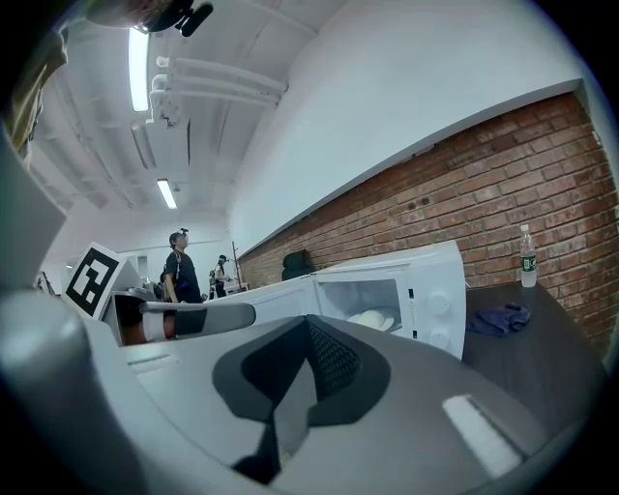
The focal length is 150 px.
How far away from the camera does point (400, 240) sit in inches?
27.69

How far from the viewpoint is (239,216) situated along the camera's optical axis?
2.788m

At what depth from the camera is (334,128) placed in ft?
2.496

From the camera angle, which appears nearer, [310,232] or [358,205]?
[358,205]

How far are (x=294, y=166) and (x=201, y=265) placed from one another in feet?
13.152

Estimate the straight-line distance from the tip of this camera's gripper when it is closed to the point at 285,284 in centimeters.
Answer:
37.0

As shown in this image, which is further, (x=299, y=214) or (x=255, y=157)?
(x=255, y=157)

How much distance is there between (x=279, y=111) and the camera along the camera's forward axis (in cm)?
122.4

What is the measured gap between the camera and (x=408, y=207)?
2.123 feet

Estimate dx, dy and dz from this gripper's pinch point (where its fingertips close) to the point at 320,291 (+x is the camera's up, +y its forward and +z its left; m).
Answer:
(-0.114, 0.414, -0.045)

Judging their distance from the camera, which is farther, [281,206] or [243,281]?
[243,281]

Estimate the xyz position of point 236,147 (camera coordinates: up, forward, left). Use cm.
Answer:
(168.8, 207.4, 126.3)

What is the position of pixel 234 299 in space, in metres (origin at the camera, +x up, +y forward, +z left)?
(-0.153, 0.379, 0.217)

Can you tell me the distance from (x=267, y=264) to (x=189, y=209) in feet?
11.542

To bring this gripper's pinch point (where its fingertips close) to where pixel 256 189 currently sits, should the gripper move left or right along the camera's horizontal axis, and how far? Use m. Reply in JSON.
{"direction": "left", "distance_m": 0.725}

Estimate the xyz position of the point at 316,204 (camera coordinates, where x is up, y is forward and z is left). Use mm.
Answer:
(296, 1022, -46)

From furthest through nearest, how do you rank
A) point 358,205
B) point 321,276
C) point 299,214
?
point 299,214 > point 358,205 > point 321,276

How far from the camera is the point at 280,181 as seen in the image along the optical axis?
4.354ft

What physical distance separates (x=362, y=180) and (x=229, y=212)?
395.5cm

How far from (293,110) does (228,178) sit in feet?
8.119

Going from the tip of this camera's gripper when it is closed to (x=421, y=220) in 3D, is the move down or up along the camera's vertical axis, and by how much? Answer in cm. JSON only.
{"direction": "up", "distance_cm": 17.5}

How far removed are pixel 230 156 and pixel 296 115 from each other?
1.881 meters

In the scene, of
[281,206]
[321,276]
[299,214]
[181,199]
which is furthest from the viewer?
[181,199]

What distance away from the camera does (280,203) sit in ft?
4.517

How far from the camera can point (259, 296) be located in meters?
0.417

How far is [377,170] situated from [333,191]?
0.947 ft

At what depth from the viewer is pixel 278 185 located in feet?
4.533
